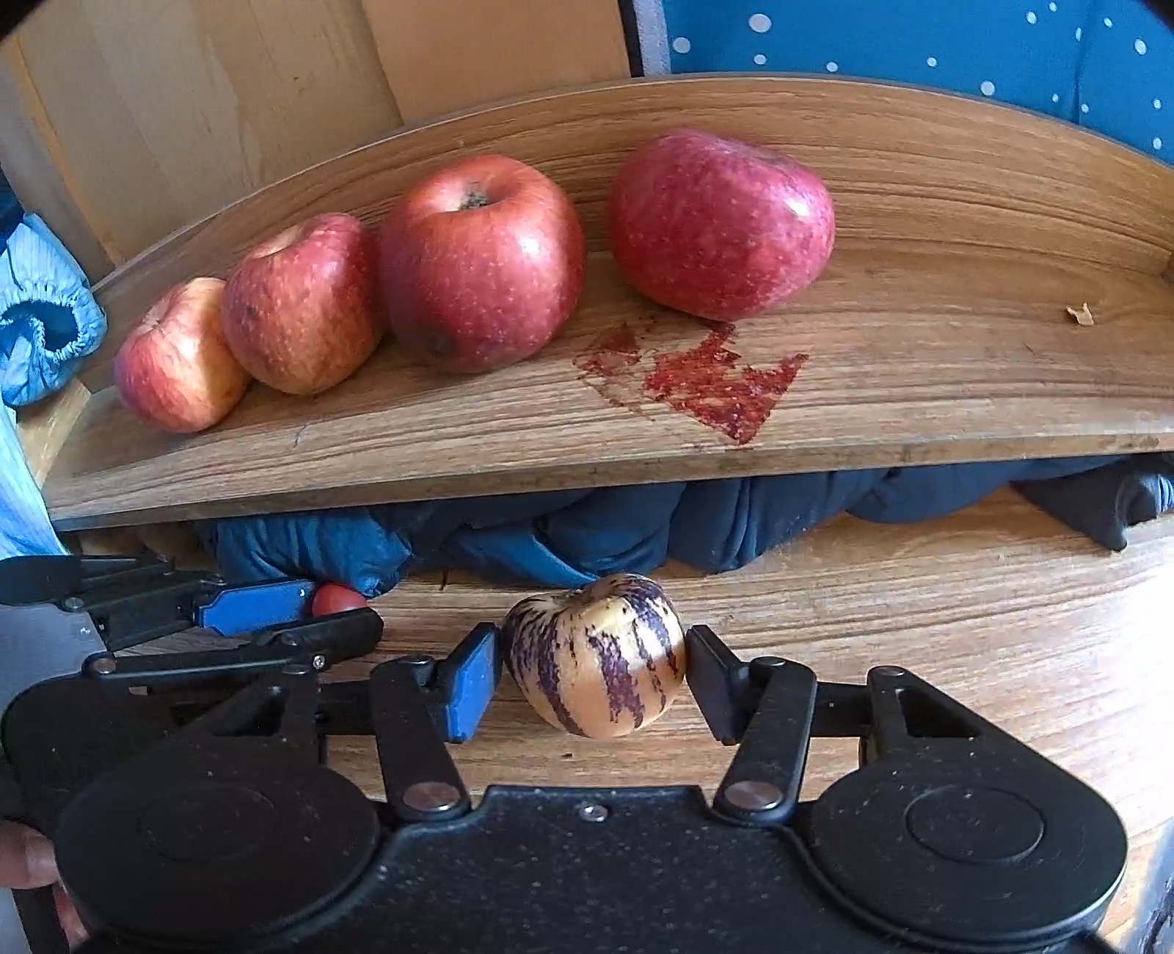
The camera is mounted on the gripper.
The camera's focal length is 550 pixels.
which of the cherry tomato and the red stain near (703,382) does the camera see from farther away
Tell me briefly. Probably the cherry tomato.
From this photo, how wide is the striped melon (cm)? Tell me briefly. 4.3 cm
